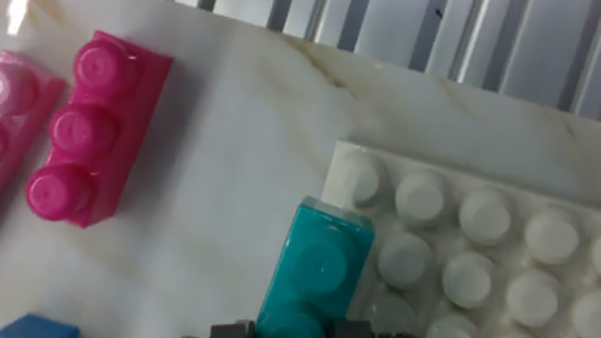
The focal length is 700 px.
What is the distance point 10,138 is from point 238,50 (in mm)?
128

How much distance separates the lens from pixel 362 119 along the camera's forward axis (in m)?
0.370

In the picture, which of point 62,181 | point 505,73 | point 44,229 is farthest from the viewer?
point 44,229

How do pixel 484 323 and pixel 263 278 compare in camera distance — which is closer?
pixel 484 323

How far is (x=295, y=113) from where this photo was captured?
0.372m

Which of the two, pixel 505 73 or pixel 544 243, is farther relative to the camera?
pixel 505 73

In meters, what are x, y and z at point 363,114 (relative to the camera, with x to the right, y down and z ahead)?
(0.034, -0.029, 0.370)

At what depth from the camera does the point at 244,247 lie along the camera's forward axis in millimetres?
380

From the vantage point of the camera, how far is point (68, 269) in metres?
0.390

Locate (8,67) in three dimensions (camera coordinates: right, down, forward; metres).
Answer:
(-0.146, -0.051, 0.348)

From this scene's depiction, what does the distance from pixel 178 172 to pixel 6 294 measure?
11.9 centimetres

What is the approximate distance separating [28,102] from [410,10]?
0.204m

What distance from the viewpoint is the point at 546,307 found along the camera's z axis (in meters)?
0.331

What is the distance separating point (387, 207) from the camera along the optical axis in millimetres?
338

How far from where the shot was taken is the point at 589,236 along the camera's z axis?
1.090ft

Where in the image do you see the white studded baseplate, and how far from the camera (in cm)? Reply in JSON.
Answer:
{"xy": [577, 272], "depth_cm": 33.5}

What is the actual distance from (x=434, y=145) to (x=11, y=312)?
9.87 inches

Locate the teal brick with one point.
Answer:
(319, 273)

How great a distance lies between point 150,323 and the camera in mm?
388
